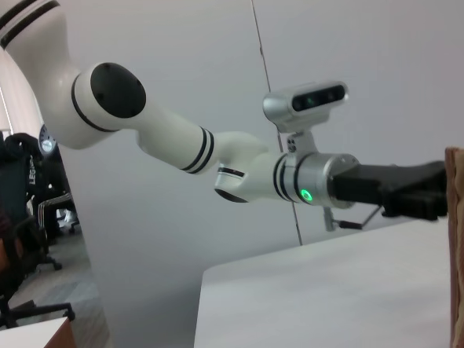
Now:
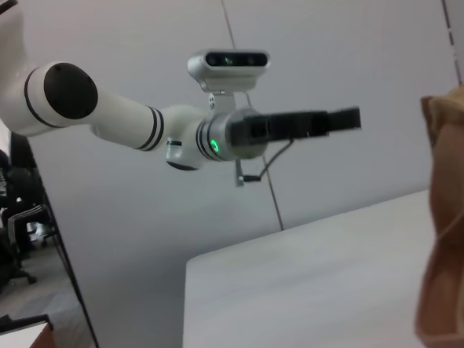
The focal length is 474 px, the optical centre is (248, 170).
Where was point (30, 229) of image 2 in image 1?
[59, 215]
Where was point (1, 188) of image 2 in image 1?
[30, 176]
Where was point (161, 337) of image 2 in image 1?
[175, 345]
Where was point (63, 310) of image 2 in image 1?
[85, 299]
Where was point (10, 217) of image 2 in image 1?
[40, 203]
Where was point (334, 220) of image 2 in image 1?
[354, 240]
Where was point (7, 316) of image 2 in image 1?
[32, 301]
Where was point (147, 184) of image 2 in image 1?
[168, 193]
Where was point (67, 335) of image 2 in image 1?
[88, 325]
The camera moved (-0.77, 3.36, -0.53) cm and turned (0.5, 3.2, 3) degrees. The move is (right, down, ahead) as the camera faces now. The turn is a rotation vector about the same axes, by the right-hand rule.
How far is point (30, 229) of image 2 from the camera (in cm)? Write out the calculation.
Match in image 1: (59, 215)
Lens distortion: small
Without the rotation = (59, 215) rotated by (-0.5, -3.2, -3) degrees = (30, 231)
Shift in y = 231 - 229 = 2 px, too small to triangulate
Depth ≈ 505.8 cm
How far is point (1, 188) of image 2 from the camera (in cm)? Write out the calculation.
Match in image 1: (30, 176)
Lens distortion: small
Without the rotation = (30, 176) rotated by (-0.5, -3.2, -3) degrees = (-2, 193)
Shift in y = 193 - 188 = 5 px, too small to triangulate
Depth ≈ 393.8 cm
